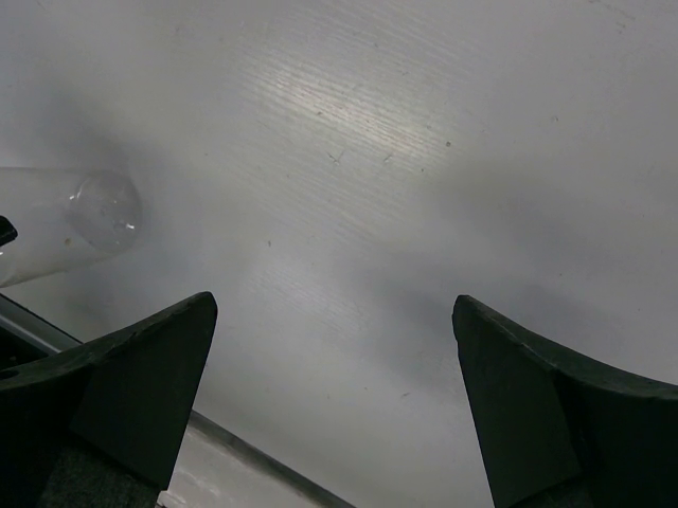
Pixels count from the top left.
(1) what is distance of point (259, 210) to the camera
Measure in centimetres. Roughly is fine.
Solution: 30 cm
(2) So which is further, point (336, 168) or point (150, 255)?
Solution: point (150, 255)
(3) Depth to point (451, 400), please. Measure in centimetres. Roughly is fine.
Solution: 29 cm
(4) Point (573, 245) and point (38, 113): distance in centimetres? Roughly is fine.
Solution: 40 cm
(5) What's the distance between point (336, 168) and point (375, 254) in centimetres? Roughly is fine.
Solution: 6 cm
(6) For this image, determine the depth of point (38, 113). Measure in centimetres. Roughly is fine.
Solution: 32 cm
